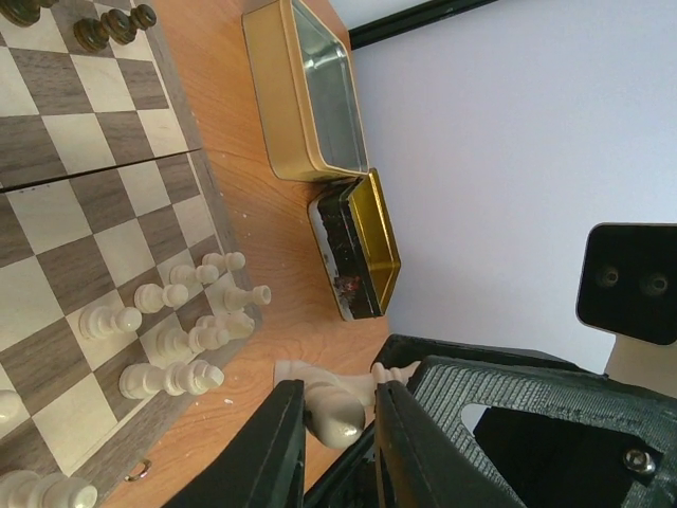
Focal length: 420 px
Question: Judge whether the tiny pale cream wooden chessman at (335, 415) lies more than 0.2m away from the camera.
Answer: Nope.

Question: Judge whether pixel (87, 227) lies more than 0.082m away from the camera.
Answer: Yep.

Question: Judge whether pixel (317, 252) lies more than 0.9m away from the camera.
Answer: Nope.

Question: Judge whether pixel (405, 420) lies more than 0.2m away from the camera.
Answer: Nope.

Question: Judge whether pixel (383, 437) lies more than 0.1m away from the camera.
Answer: Nope.

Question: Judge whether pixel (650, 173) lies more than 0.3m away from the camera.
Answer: Yep.

